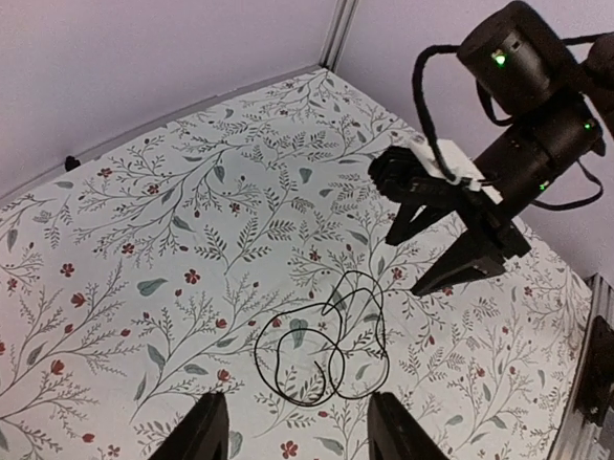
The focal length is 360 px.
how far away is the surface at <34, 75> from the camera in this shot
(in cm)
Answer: 30.2 cm
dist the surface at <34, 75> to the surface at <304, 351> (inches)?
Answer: 17.2 in
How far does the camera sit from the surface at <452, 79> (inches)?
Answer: 23.3 in
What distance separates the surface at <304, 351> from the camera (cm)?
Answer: 34.7 cm
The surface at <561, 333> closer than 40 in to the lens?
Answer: Yes
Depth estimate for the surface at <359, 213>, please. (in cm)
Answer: 47.7 cm
